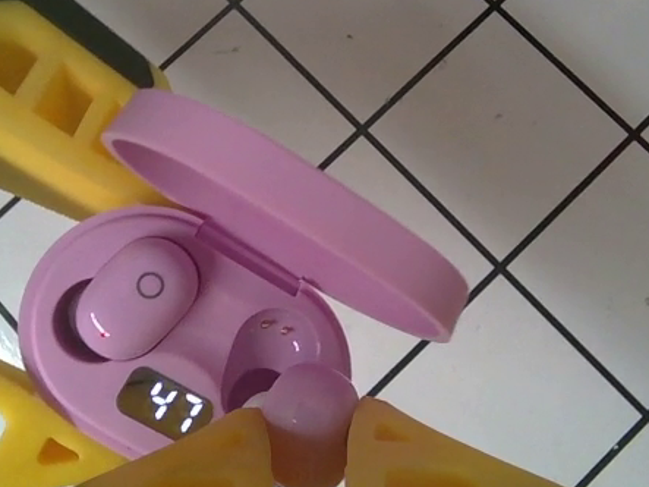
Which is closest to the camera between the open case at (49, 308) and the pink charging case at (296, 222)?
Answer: the pink charging case
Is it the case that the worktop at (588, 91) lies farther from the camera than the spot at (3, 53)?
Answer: Yes
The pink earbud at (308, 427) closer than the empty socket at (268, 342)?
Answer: Yes
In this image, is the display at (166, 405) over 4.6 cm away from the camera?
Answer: Yes
